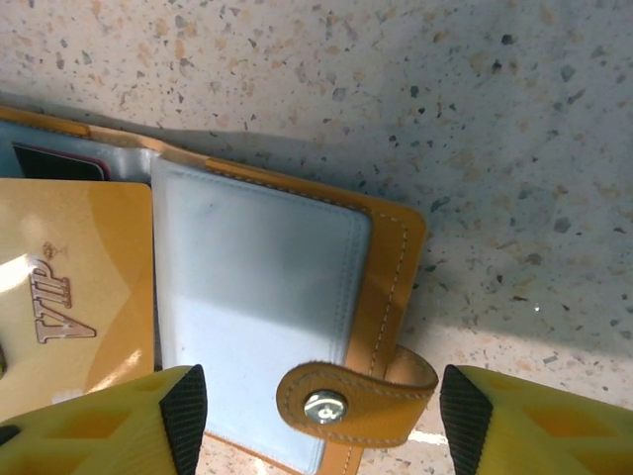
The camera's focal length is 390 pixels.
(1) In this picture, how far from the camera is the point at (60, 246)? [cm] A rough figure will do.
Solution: 11 centimeters
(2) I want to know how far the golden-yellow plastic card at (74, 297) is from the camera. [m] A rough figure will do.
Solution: 0.11 meters
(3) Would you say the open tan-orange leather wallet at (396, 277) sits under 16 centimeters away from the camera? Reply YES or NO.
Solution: YES
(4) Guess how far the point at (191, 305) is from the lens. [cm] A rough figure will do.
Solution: 12 centimeters
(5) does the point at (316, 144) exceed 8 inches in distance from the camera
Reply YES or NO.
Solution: NO
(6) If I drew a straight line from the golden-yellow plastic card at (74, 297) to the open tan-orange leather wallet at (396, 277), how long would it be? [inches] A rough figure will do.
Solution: 4 inches
